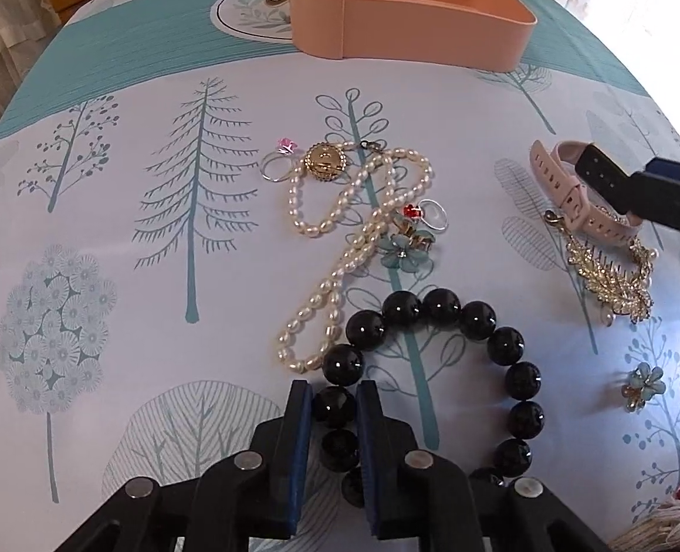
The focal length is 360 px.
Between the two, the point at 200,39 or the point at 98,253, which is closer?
the point at 98,253

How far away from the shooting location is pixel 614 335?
0.138 m

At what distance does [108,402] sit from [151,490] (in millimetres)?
84

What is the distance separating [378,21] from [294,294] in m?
0.176

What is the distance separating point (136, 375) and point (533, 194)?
209 mm

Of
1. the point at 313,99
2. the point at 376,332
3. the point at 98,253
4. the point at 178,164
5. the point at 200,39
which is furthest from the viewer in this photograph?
the point at 200,39

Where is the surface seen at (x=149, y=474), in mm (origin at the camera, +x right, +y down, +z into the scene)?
(-76, 78, 112)

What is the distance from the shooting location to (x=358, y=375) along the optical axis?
0.411 ft

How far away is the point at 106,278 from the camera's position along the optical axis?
145mm

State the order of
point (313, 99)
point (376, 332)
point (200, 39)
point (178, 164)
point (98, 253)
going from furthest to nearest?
point (200, 39), point (313, 99), point (178, 164), point (98, 253), point (376, 332)

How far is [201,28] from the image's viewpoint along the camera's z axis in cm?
23.6

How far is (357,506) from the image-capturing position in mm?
108

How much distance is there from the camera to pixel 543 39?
253 mm

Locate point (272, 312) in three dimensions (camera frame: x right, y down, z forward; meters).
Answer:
(-0.027, 0.014, 0.141)

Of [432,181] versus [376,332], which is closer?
[376,332]

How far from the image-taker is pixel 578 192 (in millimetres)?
140

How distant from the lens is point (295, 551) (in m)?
0.103

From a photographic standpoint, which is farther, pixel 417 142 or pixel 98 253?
pixel 417 142

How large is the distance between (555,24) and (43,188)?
498 millimetres

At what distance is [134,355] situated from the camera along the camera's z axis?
13.1 cm

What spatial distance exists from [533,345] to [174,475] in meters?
0.156

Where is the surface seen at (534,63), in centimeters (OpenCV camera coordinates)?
(15.9, -17.7, 22.8)

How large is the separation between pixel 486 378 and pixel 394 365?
38 mm
